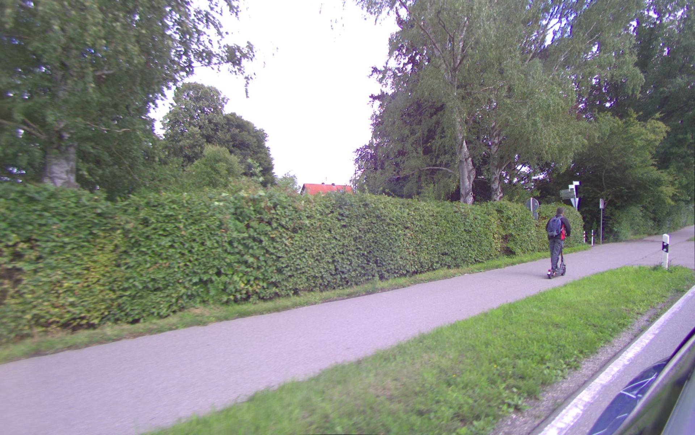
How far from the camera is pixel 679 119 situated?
91.5 feet

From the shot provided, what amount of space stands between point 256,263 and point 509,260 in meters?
10.3

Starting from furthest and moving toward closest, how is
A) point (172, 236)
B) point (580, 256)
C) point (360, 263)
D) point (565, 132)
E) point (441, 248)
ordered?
point (565, 132) → point (580, 256) → point (441, 248) → point (360, 263) → point (172, 236)

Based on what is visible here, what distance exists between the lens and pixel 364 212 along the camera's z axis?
9.36m

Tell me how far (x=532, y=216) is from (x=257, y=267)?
13.3m

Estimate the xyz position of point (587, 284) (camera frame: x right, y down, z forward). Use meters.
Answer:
(5.67, 1.57, 8.33)

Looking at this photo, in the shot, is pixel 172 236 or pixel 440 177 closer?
pixel 172 236

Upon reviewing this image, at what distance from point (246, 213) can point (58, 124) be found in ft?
12.1

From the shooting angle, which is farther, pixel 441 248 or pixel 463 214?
pixel 463 214

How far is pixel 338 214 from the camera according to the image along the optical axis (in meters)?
8.82

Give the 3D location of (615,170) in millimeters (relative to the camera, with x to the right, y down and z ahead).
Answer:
(18048, -2714, 23777)

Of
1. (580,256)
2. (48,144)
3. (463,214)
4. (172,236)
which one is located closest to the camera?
(172,236)

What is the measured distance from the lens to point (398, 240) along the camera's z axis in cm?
1002

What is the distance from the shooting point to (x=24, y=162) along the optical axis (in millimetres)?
6249

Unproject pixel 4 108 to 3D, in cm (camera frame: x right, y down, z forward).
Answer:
(-576, -171, 611)

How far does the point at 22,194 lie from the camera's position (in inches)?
211

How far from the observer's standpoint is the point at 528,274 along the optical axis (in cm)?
1093

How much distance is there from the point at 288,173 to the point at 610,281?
869 centimetres

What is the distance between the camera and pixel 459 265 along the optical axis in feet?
40.3

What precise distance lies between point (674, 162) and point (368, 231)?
33.3 m

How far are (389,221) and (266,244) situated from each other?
3.68 meters

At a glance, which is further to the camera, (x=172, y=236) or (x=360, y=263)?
(x=360, y=263)

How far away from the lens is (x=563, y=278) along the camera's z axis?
32.1ft
